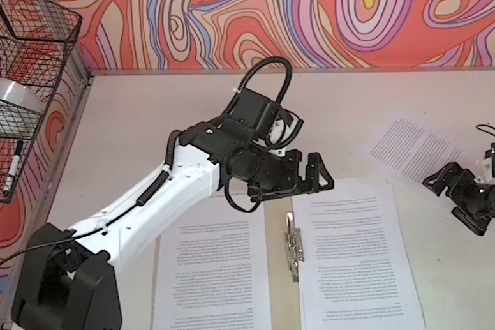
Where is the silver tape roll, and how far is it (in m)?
(1, 106), 0.711 m
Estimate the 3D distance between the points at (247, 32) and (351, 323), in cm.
71.7
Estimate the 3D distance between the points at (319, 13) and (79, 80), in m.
0.660
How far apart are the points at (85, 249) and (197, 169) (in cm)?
15.0
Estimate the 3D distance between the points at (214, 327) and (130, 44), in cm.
73.2
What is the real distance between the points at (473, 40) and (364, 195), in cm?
54.0
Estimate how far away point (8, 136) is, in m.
0.766
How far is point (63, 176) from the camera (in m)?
1.028
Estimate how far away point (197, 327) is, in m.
0.828
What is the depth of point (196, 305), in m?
0.852
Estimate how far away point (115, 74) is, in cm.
126.2
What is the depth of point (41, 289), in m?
0.446
